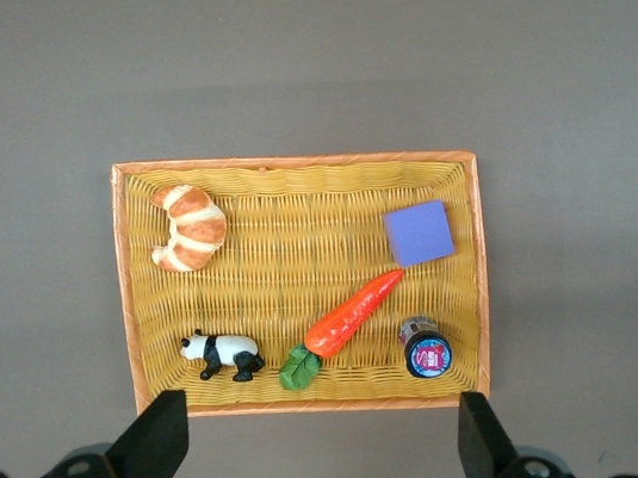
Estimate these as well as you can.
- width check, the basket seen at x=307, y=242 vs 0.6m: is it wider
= Nope
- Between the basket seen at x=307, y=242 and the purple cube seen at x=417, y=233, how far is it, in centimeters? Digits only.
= 14.0
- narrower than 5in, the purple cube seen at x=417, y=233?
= Yep
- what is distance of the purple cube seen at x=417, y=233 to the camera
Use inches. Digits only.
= 19.6
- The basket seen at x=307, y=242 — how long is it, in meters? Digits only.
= 0.397
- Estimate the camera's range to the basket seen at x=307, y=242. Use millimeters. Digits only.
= 561
